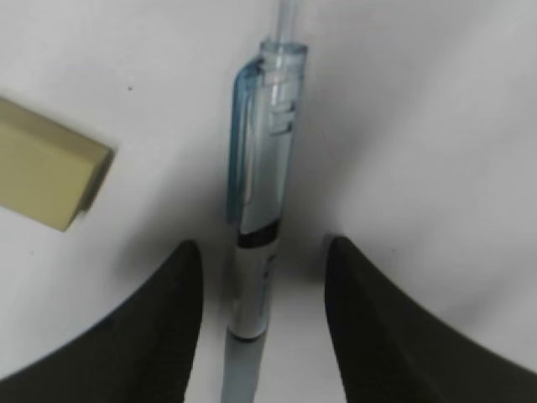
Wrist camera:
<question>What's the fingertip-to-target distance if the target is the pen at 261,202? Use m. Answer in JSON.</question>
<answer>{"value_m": 0.034}</answer>
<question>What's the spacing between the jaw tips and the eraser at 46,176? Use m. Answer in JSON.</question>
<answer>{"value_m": 0.063}</answer>
